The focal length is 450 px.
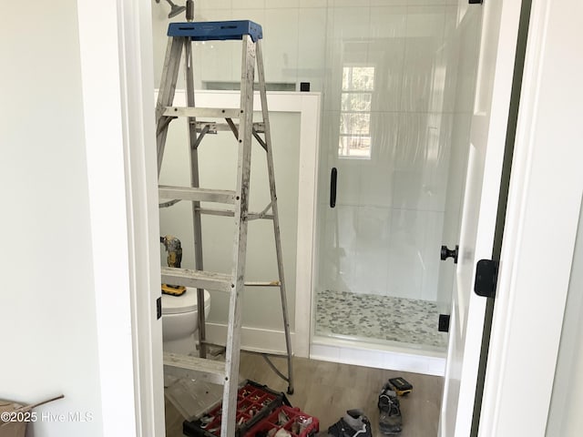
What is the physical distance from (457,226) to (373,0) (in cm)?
169

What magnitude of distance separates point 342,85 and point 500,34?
2.28 meters

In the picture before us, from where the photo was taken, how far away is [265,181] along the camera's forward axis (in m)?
2.54

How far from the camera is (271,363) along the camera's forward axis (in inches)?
95.0

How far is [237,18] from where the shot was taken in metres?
2.92

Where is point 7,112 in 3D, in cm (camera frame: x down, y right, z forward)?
(-22, -60, 95)

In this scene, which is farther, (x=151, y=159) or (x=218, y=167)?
(x=218, y=167)

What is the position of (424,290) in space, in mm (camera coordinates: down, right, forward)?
(523, 957, 3262)

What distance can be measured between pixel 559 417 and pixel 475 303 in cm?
24

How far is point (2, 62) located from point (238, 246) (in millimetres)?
840

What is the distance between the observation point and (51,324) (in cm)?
104

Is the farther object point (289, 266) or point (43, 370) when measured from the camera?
point (289, 266)

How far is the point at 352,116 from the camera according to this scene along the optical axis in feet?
10.2

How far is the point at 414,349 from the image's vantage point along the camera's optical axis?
2.59m

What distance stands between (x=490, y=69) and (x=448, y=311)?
173 centimetres

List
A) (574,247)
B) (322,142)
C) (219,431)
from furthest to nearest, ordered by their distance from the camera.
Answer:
(322,142) → (219,431) → (574,247)

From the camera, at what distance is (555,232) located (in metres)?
0.76

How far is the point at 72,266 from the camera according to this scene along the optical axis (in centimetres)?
98

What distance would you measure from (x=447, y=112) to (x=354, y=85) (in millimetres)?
635

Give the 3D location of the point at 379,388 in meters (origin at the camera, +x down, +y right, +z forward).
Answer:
(0.89, 0.46, 2.36)

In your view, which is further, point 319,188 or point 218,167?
point 319,188

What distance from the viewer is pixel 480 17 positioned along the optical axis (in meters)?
1.36

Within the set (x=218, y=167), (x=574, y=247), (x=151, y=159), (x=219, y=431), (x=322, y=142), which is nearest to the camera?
(x=574, y=247)
